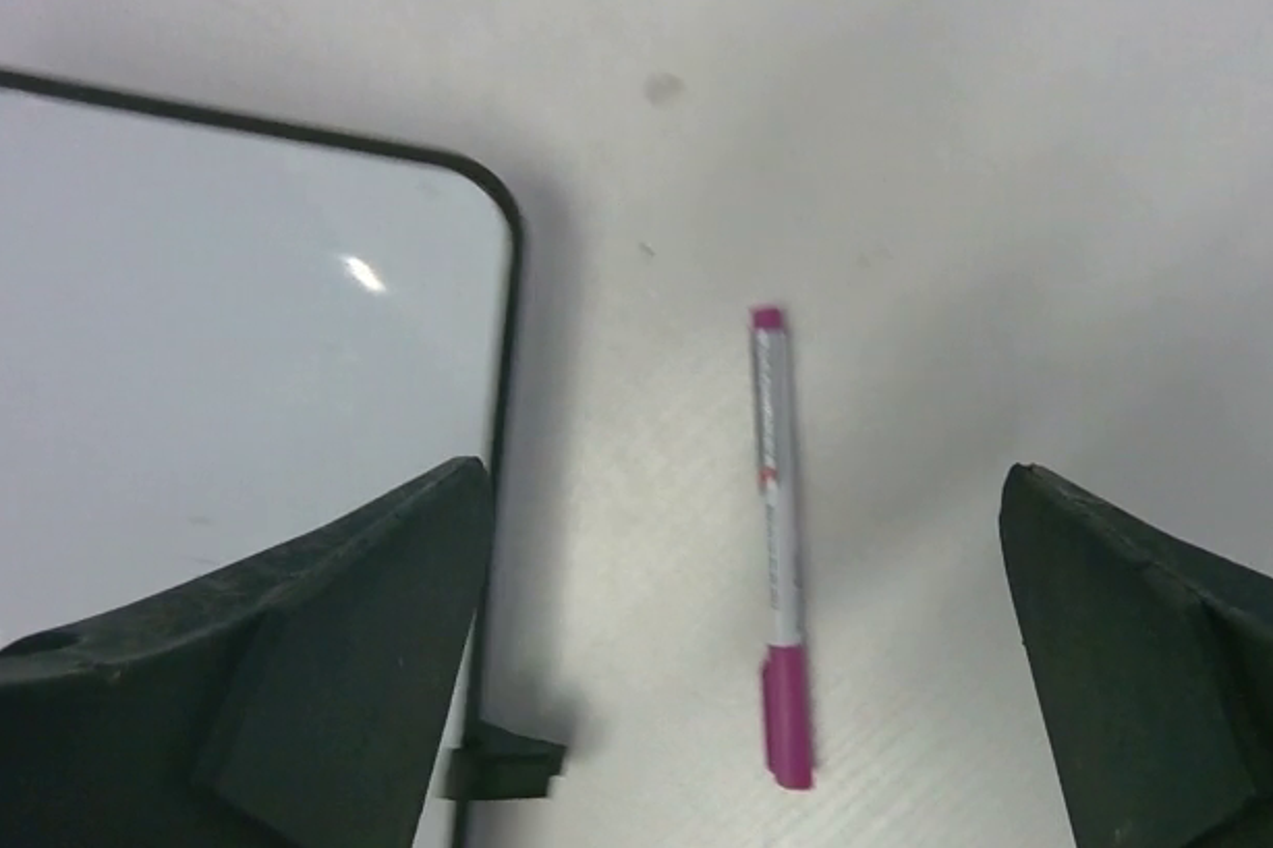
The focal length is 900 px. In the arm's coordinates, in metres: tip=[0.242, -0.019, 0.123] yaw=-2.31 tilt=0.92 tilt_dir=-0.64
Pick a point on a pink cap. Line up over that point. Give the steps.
Pink cap: pixel (788, 670)
Spot straight below the gripper: (799, 446)
Gap right in the image ≈ -0.003 m
Gap up in the image ≈ -0.066 m
Image right, in the arm's axes = (cos(yaw), sin(yaw)) = (cos(-2.31), sin(-2.31)) = (-0.674, -0.739)
Image up, in the arm's axes = (-sin(yaw), cos(yaw)) = (0.739, -0.674)
Move = gap right * image right + gap up * image up = -0.003 * (-0.674, -0.739) + (-0.066) * (0.739, -0.674) = (-0.047, 0.047) m
New position = tip + move = (0.242, -0.019) + (-0.047, 0.047) = (0.195, 0.028) m
Length of the move = sqrt((-0.047)^2 + 0.047^2) = 0.066 m
Lined up before the move (within 0.02 m)? 0.066 >= 0.02, so no
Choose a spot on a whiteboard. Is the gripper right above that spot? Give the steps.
Whiteboard: pixel (202, 299)
Spot straight below the gripper: (799, 446)
Gap right in the image ≈ -0.146 m
Gap up in the image ≈ 0.039 m
Image right, in the arm's axes = (cos(yaw), sin(yaw)) = (cos(-2.31), sin(-2.31)) = (-0.674, -0.739)
Image up, in the arm's axes = (-sin(yaw), cos(yaw)) = (0.739, -0.674)
Move = gap right * image right + gap up * image up = -0.146 * (-0.674, -0.739) + 0.039 * (0.739, -0.674) = (0.127, 0.082) m
New position = tip + move = (0.242, -0.019) + (0.127, 0.082) = (0.369, 0.063) m
Length of the move = sqrt(0.127^2 + 0.082^2) = 0.151 m
Lined up (within 0.02 m)? 0.151 >= 0.02, so no
